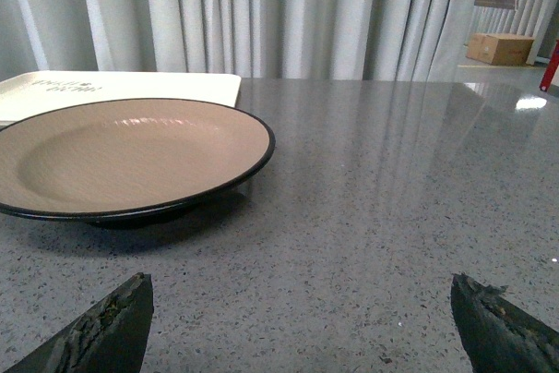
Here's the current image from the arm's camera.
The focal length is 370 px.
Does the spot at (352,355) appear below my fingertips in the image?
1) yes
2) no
1
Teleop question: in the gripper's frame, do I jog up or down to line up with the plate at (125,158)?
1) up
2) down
2
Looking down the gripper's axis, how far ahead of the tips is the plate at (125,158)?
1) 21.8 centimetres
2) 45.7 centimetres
1
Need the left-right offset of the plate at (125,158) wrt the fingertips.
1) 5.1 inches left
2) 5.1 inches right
1
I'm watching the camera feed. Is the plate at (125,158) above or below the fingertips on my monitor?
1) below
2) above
2
